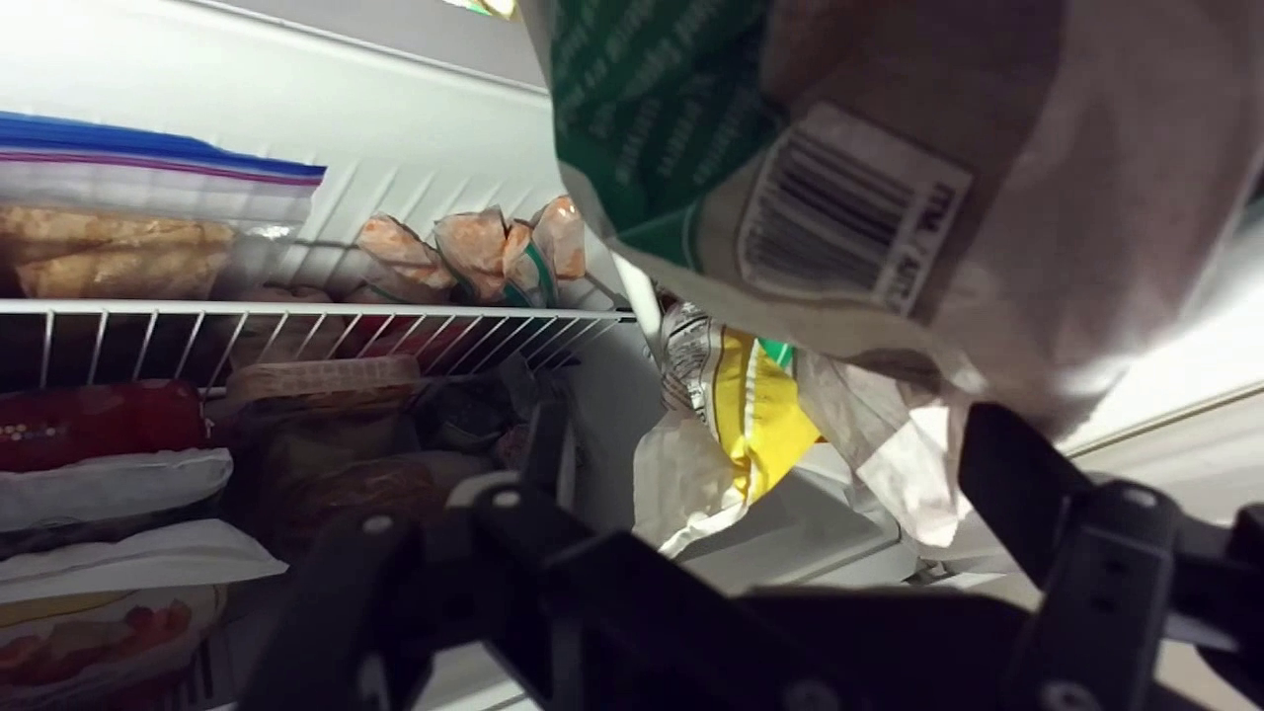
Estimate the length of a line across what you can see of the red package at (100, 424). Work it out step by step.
Physical size ≈ 5.3 cm
Endpoints: (97, 386), (104, 456)
Size in pixels = sqrt((104 - 97)^2 + (456 - 386)^2) = 70 px
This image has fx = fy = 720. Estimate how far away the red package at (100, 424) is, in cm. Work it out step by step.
Distance = focal length * physical size / size in pixels = 720 * 5.3 / 70 = 54.5 cm
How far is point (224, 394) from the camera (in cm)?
60.6
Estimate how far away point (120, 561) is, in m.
0.49
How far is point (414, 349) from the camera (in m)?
0.67
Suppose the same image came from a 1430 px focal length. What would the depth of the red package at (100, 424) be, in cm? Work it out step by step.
Distance = focal length * physical size / size in pixels = 1430 * 5.3 / 70 = 108.3 cm
